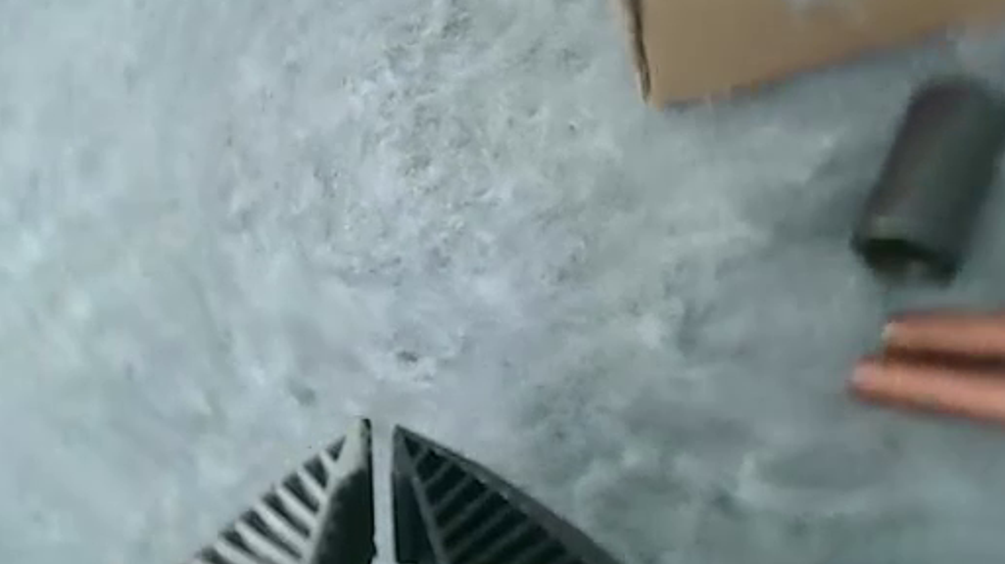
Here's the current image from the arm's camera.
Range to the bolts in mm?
The camera is 137 mm from the bolts.
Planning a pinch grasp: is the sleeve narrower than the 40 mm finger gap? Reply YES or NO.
YES
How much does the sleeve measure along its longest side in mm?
Best guess, 36 mm.
